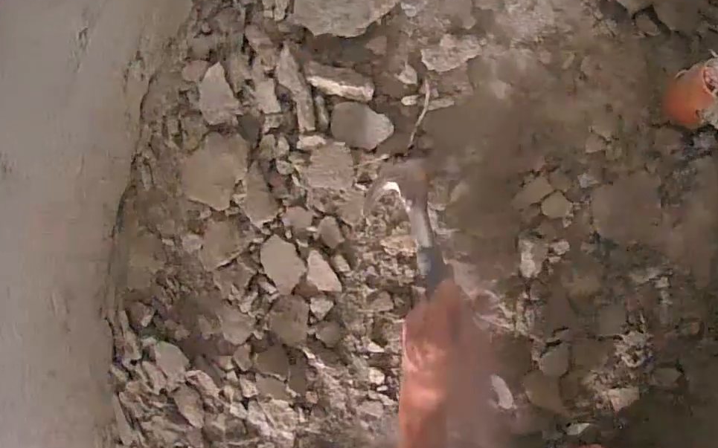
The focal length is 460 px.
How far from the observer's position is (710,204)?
15.45 inches

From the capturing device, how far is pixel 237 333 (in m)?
0.525

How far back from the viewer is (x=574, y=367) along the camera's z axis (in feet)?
1.437

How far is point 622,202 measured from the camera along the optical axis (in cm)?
41.8

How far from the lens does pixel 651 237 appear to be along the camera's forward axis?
1.359 feet

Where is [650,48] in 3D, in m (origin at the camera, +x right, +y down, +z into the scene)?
(0.311, -0.192, 0.399)

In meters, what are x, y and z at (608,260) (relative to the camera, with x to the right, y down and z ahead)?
(0.256, 0.043, 0.426)

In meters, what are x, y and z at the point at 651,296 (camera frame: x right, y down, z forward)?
(0.307, 0.086, 0.417)

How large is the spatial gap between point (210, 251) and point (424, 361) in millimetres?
292

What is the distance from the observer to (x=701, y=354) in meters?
0.407

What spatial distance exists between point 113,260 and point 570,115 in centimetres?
58.6

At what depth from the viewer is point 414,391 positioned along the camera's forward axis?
0.374 meters

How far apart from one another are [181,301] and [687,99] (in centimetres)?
64.2

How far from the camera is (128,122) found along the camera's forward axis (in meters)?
0.472

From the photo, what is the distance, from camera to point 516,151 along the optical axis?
440mm
